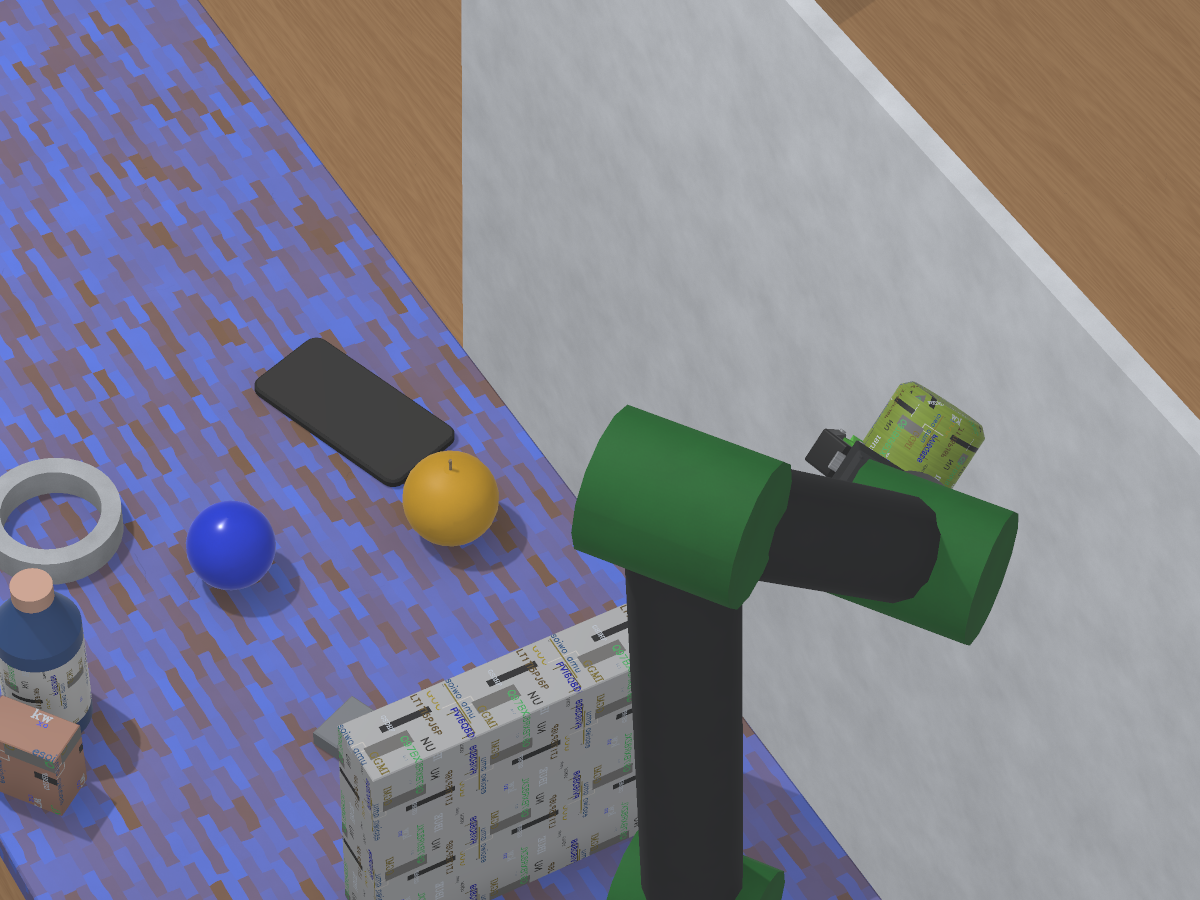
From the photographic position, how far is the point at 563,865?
2.610 m

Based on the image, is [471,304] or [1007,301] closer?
[1007,301]

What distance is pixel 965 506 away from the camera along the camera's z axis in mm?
2155

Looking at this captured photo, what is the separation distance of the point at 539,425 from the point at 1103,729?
39.74 inches

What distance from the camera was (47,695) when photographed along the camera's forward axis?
8.618 ft

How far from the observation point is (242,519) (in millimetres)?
2731

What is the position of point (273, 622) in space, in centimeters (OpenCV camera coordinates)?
(-24.2, 12.8, 275.1)

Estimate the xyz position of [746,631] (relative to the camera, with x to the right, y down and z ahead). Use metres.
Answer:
(0.138, 0.171, 3.495)

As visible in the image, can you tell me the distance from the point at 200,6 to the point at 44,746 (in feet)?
2.773

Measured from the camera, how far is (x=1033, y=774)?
10.032ft

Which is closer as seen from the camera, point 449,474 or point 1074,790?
point 449,474

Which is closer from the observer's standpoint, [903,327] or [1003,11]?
[903,327]

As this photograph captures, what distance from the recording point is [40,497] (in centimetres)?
282.5

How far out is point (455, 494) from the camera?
275.6 cm

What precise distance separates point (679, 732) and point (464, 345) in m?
1.796

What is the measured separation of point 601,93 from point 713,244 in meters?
0.194

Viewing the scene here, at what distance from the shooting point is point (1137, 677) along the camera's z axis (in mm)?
2830

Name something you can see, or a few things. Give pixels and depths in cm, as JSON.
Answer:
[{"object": "box", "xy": [40, 756], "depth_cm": 258.5}, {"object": "phone", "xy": [353, 411], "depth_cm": 288.0}]
